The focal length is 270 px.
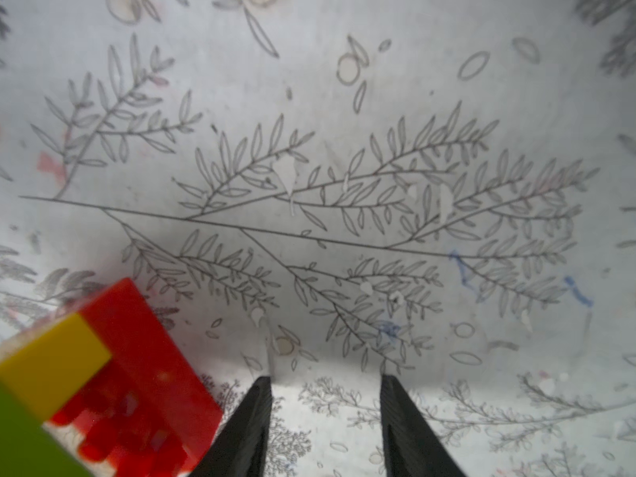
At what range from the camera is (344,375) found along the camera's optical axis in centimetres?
9.9

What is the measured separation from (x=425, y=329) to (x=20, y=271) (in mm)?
140

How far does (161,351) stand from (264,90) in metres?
0.086

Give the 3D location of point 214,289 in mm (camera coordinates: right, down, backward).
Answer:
(-35, 16, -91)

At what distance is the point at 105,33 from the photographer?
6.8cm

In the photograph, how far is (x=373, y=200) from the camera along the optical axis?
0.251 feet

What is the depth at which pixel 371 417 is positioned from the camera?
0.344 ft

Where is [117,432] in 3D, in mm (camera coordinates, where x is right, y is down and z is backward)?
(-63, 57, -86)

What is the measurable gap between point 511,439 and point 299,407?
8.4 cm

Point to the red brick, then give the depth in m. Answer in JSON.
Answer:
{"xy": [134, 372], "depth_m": 0.085}

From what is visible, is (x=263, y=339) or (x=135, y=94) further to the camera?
(x=263, y=339)

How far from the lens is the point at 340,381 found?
10.0 centimetres

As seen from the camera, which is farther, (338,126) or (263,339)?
(263,339)

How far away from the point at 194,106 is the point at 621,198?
0.389 feet

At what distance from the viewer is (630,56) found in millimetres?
60

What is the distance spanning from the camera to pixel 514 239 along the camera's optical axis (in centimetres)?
7.7

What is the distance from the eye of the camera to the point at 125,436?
8.7cm
